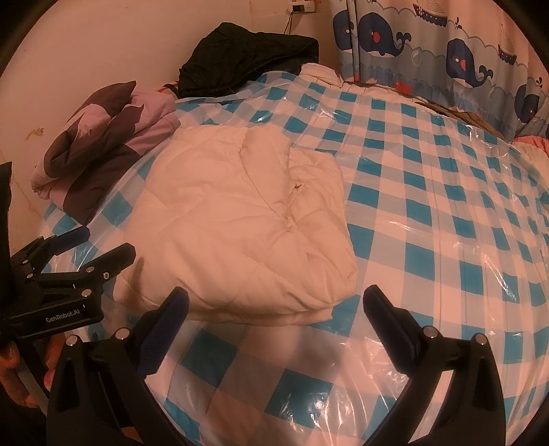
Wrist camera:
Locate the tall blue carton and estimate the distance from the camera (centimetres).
no tall blue carton in view
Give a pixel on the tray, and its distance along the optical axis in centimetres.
not in the image
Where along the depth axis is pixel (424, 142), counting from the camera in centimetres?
44.5
